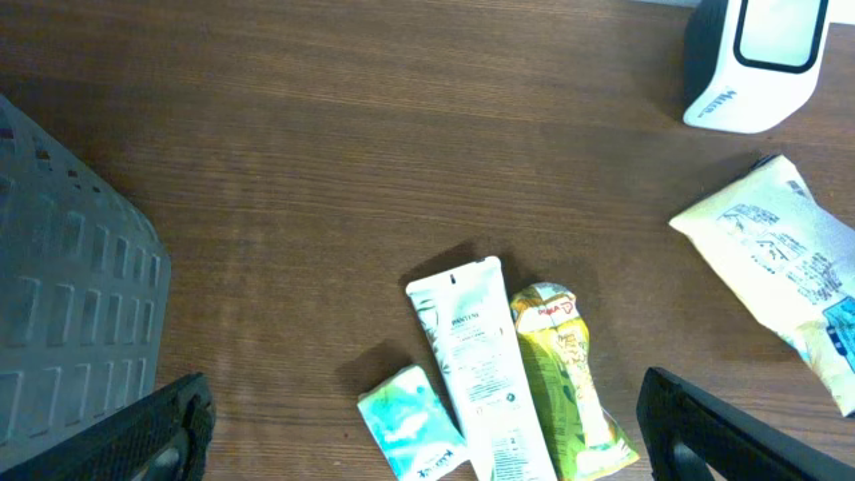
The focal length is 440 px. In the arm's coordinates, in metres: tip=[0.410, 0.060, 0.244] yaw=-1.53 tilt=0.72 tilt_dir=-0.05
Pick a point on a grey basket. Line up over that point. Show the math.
Grey basket: at (84, 259)
Spot straight below the gripper: (402, 367)
Error right in the image ≈ -0.162 m
Error up in the image ≈ 0.052 m
Image right, in the arm's axes = (cos(yaw), sin(yaw)) = (cos(-1.53), sin(-1.53)) = (0.041, -0.999)
Image up, in the arm's axes = (-sin(yaw), cos(yaw)) = (0.999, 0.041)
Move = error right * image right + error up * image up = -0.162 * (0.041, -0.999) + 0.052 * (0.999, 0.041) = (0.045, 0.164) m
New position = tip + move = (0.410, 0.060) + (0.045, 0.164) = (0.455, 0.224) m
Length of the move = sqrt(0.045^2 + 0.164^2) = 0.170 m
Already lined up (within 0.02 m)? 0.170 >= 0.02, so no
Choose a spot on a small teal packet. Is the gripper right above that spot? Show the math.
Small teal packet: at (414, 432)
Spot straight below the gripper: (402, 367)
Error right in the image ≈ 0.009 m
Error up in the image ≈ -0.043 m
Image right, in the arm's axes = (cos(yaw), sin(yaw)) = (cos(-1.53), sin(-1.53)) = (0.041, -0.999)
Image up, in the arm's axes = (-sin(yaw), cos(yaw)) = (0.999, 0.041)
Move = error right * image right + error up * image up = 0.009 * (0.041, -0.999) + (-0.043) * (0.999, 0.041) = (-0.043, -0.011) m
New position = tip + move = (0.410, 0.060) + (-0.043, -0.011) = (0.367, 0.049) m
Length of the move = sqrt((-0.043)^2 + (-0.011)^2) = 0.044 m
Lined up (within 0.02 m)? 0.044 >= 0.02, so no
